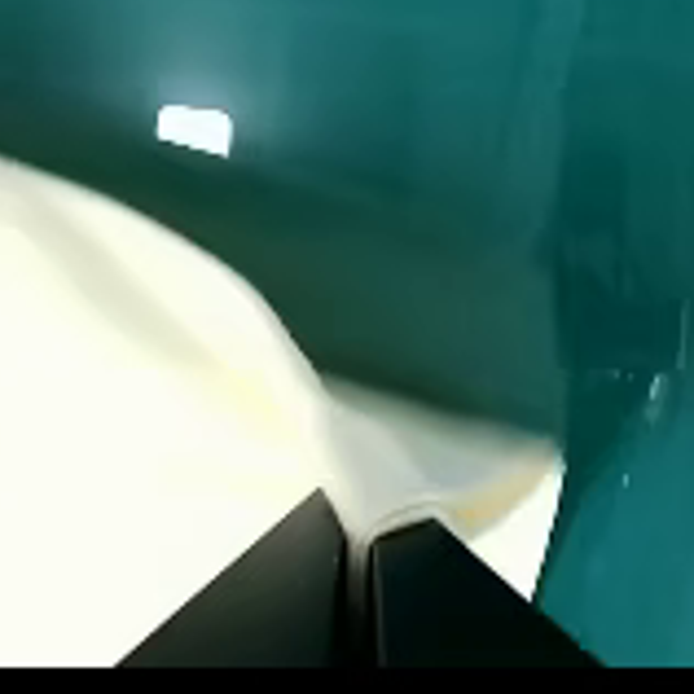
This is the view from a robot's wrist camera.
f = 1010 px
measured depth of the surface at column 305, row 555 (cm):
13.2
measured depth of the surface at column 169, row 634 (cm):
10.9
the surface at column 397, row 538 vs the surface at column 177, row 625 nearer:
surface at column 177, row 625
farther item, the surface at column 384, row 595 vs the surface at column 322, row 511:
surface at column 322, row 511
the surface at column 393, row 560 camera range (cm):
13.5
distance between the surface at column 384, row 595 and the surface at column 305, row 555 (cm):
1.2
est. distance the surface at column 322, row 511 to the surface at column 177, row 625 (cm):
4.2
